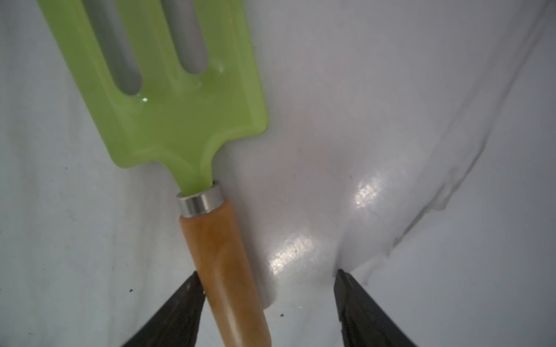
Q: What distance is the rake at pixel <187, 120> from the camera at in inches?
A: 3.0 inches.
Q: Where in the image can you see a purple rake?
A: I can't find the purple rake in this picture.
Q: I'd like the distance from the camera to pixel <500, 147>. (in inches)
A: That's 2.9 inches.
